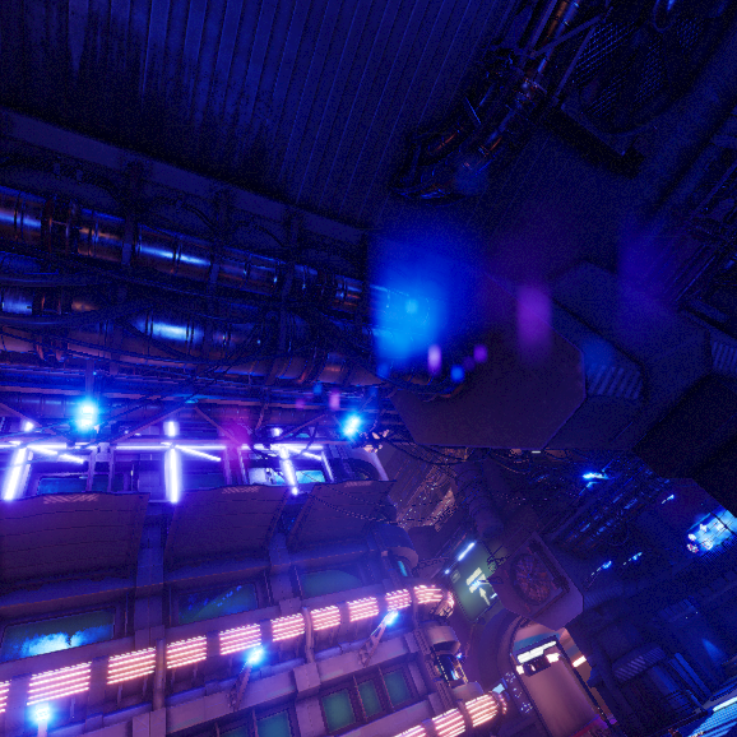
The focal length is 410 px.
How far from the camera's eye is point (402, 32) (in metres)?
8.24

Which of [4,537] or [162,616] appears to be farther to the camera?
[162,616]

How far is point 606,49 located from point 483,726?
2225 cm

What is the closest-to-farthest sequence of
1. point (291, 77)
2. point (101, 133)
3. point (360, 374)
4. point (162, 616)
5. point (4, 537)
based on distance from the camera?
point (101, 133), point (291, 77), point (360, 374), point (4, 537), point (162, 616)

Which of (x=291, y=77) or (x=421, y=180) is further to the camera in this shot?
(x=421, y=180)

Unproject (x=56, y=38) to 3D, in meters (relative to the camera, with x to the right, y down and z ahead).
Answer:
(-4.87, -5.15, 6.69)

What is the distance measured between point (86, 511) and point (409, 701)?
13898mm

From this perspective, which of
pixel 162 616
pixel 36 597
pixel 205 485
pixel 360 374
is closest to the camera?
pixel 360 374

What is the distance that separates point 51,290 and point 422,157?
7.85m

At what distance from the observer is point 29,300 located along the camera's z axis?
697 cm

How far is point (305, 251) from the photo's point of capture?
996cm

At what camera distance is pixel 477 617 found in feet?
137

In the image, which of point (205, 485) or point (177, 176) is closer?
point (177, 176)

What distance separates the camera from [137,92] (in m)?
7.41

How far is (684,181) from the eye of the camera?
43.4 ft

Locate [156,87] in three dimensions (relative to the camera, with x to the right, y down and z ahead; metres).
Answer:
(-3.73, -4.93, 7.45)

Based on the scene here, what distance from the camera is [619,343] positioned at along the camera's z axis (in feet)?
37.8

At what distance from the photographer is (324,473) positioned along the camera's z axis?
2372 centimetres

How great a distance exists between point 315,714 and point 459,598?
35322 millimetres

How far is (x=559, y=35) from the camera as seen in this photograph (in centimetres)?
682

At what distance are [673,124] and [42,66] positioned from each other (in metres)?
13.6

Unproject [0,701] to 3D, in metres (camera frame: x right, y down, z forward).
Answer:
(-9.89, 8.99, 10.90)

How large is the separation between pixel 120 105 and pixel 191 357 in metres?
4.66
